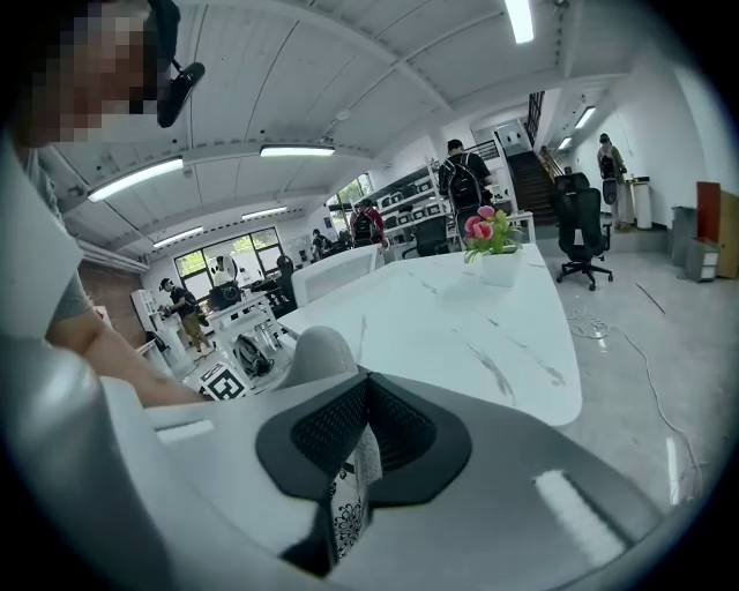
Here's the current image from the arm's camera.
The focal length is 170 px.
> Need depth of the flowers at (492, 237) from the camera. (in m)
0.28 m.
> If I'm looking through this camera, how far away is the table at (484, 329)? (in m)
0.21 m.
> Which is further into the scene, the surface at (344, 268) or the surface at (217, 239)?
The surface at (217, 239).
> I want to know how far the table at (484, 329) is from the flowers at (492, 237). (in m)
0.18 m.
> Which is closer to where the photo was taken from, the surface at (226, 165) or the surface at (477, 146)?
The surface at (226, 165).
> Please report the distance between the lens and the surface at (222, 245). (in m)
4.25 m.
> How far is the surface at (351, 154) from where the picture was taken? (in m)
3.03 m.
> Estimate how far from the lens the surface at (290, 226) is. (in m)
5.02 m.
